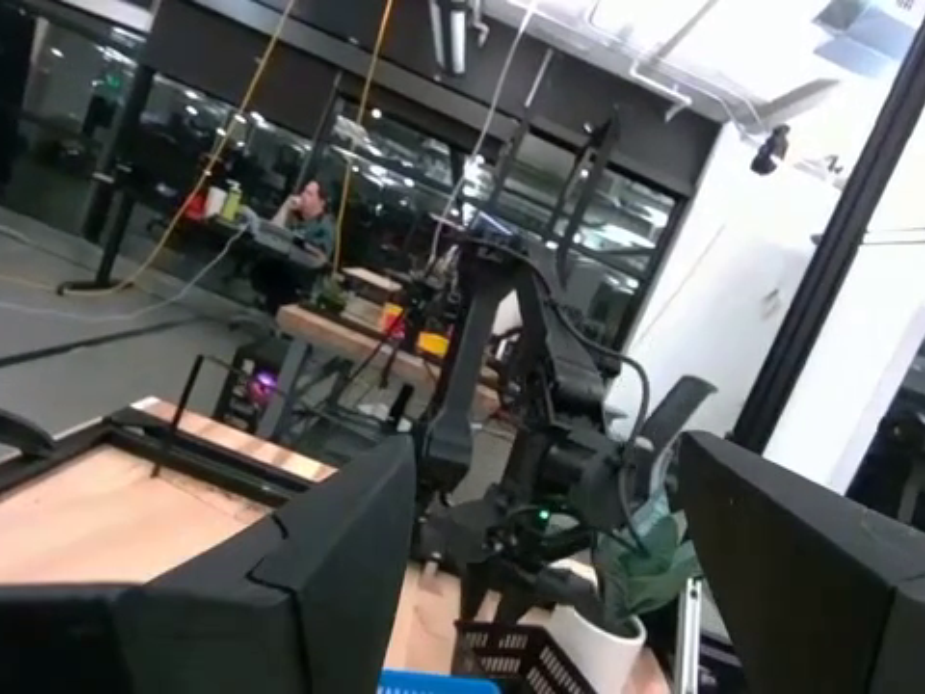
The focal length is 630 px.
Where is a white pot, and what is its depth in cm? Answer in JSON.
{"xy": [604, 654], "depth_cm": 64.9}
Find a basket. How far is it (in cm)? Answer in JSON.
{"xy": [509, 654], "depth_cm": 59.8}
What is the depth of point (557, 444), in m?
0.56
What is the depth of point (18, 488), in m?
0.57
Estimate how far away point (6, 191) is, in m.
3.89
